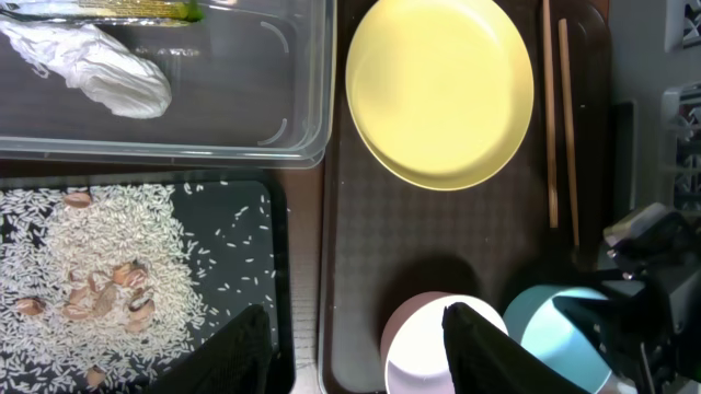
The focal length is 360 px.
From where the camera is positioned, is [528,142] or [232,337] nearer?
[232,337]

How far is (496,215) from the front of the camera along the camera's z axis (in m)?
0.359

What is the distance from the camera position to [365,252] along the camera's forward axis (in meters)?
0.325

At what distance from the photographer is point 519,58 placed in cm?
33.8

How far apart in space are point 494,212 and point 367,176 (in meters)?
0.139

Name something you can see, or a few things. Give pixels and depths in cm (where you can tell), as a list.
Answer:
- white bowl (422, 349): 34.0 cm
- yellow plate (441, 90): 33.5 cm
- napkin (96, 71): 23.9 cm
- clear tub (295, 142)

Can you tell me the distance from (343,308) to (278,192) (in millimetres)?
120

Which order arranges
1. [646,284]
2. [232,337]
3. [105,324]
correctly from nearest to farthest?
[232,337], [646,284], [105,324]

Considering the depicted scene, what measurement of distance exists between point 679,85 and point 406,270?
306mm

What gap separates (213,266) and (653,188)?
41.8 cm

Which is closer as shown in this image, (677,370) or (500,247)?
(677,370)

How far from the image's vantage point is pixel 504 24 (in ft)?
1.078

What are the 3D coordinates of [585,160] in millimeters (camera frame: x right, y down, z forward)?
(251, -40, 382)

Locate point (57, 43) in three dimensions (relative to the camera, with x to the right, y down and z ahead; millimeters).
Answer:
(-192, -100, 229)

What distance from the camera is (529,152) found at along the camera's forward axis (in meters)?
0.365

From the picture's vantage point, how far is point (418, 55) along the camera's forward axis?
1.071ft

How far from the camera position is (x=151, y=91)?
0.826ft

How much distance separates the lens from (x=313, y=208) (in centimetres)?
31.1
